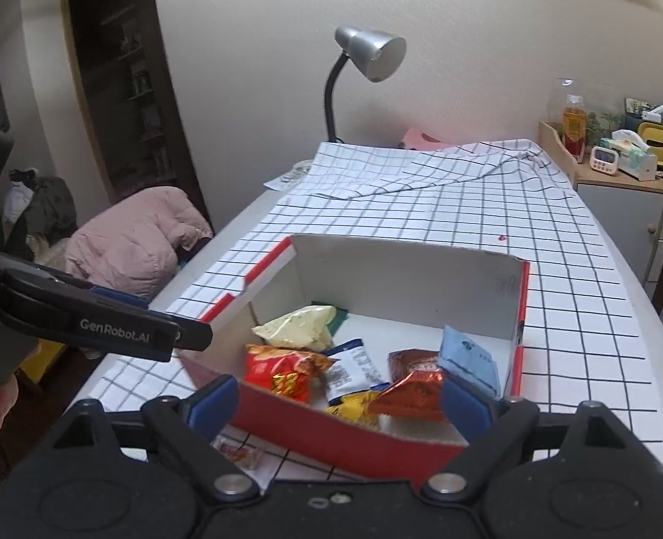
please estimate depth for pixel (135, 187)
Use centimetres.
311.0 centimetres from the camera.
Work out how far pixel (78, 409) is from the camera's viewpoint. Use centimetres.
About 7.2 centimetres from the camera.
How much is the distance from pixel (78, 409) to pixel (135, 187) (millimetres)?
The distance is about 3651 millimetres.
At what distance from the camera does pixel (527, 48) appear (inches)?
About 32.5 inches from the camera.
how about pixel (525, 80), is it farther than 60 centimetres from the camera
yes
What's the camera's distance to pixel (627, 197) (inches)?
Close to 26.4 inches.
